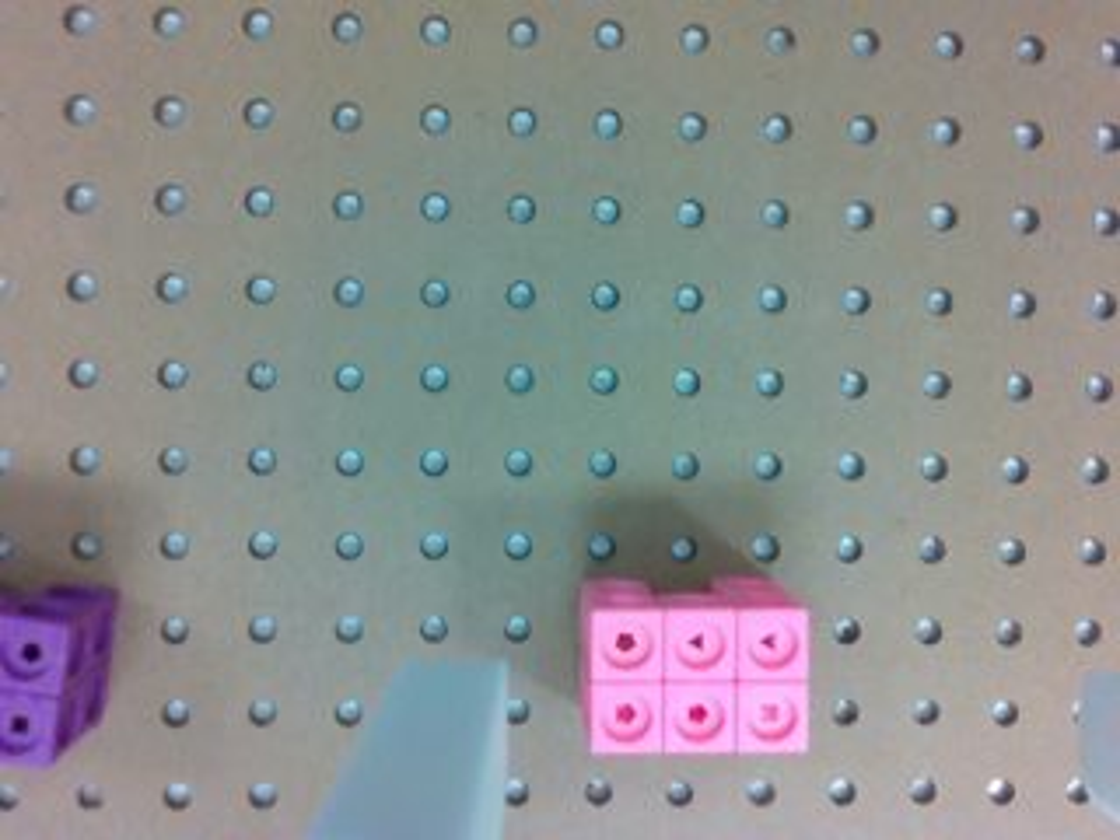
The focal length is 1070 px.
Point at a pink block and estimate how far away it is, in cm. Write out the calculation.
Pixel: (701, 719)
Edges: (666, 717), (733, 717)
Size in pixels = 733 − 666 = 67 px
Physical size ≈ 1.7 cm
Distance = focal length × physical size ÷ size in pixels = 1070 × 1.7 ÷ 67 = 27.1 cm
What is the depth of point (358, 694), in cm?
30.6
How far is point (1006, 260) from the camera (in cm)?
30.9
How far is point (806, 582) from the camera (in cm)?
31.0
